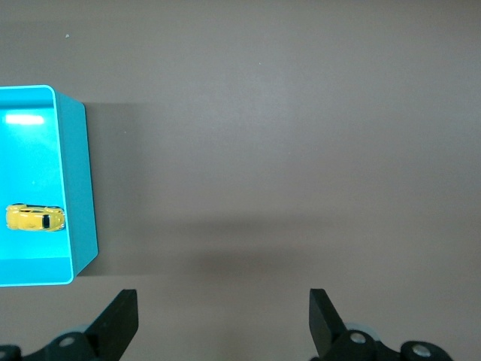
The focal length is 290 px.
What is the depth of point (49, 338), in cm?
60.0
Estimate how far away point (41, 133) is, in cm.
54.8
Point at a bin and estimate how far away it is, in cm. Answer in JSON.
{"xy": [81, 188], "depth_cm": 51.8}
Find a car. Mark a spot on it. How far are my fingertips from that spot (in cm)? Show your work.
Where the fingertips would meet: at (224, 294), depth: about 16.4 cm
Car: at (35, 218), depth: about 52.9 cm
Ahead = object depth - fingertip depth = 52.9 - 16.4 = 36.5 cm
Right of the fingertips: about -36.9 cm
Down from the fingertips: about 0.1 cm
Total distance = sqrt(ahead^2 + right^2 + down^2) = sqrt(36.5^2 + (-36.9)^2 + 0.1^2) = 51.9 cm
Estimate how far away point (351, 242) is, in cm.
57.0
